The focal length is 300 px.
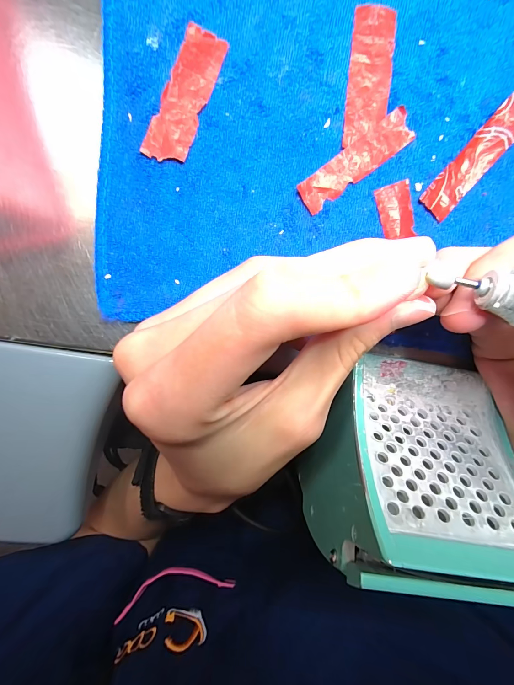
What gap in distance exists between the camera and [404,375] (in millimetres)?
152

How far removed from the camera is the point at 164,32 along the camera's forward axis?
13.5cm

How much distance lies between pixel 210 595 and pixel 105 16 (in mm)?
308

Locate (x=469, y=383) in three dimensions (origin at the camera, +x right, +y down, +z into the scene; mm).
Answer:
(109, 21, 154)

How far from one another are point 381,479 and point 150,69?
0.205m

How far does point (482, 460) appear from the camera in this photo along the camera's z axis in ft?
0.443

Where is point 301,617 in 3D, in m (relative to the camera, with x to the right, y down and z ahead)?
(0.026, 0.163, 0.178)

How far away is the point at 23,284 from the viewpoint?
0.151m

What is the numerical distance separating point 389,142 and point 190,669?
282 millimetres

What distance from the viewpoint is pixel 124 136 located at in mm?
140

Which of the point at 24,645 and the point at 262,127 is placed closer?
the point at 262,127

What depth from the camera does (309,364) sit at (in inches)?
4.32

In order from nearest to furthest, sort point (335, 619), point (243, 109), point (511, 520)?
point (511, 520) → point (243, 109) → point (335, 619)

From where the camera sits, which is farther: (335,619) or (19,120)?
(335,619)

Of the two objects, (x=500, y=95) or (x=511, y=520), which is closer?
(x=511, y=520)

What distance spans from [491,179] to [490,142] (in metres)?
0.016

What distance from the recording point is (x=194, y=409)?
0.266 ft

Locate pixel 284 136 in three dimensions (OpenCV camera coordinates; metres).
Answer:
(0.013, -0.097, 0.142)

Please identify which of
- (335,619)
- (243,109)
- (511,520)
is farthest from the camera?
(335,619)

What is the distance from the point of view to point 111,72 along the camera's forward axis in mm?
133

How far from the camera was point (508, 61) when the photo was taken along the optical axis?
0.455ft

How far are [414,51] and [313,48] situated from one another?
4.7cm

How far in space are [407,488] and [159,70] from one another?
0.211 metres
